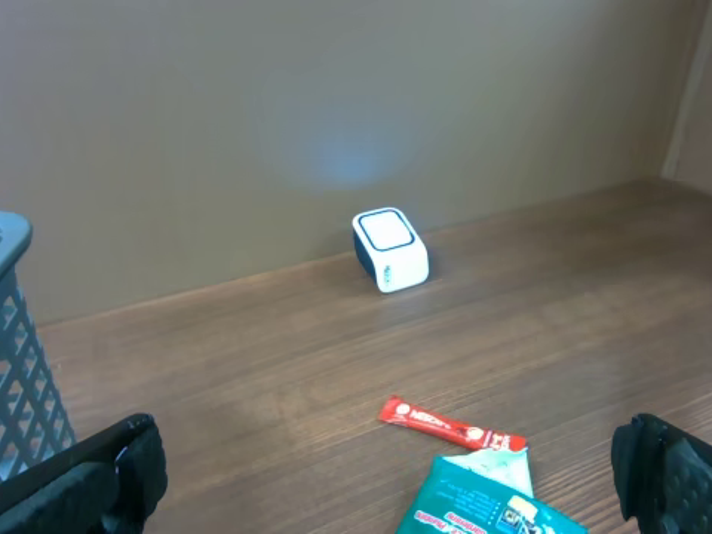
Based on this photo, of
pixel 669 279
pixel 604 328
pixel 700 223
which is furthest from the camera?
pixel 700 223

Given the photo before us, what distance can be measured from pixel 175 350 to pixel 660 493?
65.6 centimetres

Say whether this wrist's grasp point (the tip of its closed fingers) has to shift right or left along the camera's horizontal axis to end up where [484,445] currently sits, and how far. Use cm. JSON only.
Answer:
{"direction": "right", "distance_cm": 12.3}

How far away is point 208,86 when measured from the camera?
65.9 centimetres

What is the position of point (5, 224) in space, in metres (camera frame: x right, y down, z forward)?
(-0.260, -0.031, 0.378)

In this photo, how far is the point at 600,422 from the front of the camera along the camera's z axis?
0.499 m

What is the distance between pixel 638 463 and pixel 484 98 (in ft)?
2.667

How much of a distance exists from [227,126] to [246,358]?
1.056 ft

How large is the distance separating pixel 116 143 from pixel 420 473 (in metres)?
0.556

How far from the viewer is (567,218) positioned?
0.906 m

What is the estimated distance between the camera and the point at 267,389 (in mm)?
585

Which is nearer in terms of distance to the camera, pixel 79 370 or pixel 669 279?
pixel 79 370

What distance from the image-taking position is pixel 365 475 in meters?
0.474

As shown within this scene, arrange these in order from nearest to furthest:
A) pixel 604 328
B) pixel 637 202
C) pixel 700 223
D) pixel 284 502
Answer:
pixel 284 502
pixel 604 328
pixel 700 223
pixel 637 202

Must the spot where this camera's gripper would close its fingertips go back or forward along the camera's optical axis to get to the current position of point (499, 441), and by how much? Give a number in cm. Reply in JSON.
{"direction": "forward", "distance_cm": 38.3}

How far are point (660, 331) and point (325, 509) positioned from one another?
48.7 centimetres

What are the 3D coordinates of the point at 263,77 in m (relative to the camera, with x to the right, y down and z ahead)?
(-0.127, -0.261, 0.677)

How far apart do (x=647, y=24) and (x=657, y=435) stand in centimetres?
104.1

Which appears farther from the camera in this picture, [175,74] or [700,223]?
[700,223]

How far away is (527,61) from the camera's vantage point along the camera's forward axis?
80.7 centimetres

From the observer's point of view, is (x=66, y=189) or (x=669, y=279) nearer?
(x=66, y=189)

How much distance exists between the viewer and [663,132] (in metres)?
1.006

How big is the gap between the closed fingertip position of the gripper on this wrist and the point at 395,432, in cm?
44.4

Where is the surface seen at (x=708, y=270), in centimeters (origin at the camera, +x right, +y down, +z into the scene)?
(56.3, 0.6, 72.0)

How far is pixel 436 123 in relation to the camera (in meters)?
0.803

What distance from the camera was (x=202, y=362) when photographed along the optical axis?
2.090ft

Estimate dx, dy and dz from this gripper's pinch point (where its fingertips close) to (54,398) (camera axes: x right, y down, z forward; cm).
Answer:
(-25.4, 7.4, 31.8)
